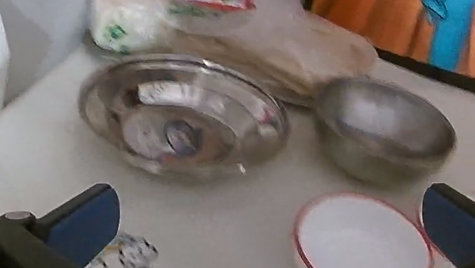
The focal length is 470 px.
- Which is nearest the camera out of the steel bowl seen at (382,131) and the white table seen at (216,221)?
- The white table.
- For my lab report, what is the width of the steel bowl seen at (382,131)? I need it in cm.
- Approx. 12 centimetres.
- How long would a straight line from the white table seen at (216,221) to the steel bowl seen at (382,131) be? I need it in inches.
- Approx. 7 inches.
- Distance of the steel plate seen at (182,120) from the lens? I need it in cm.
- Approx. 39 centimetres.
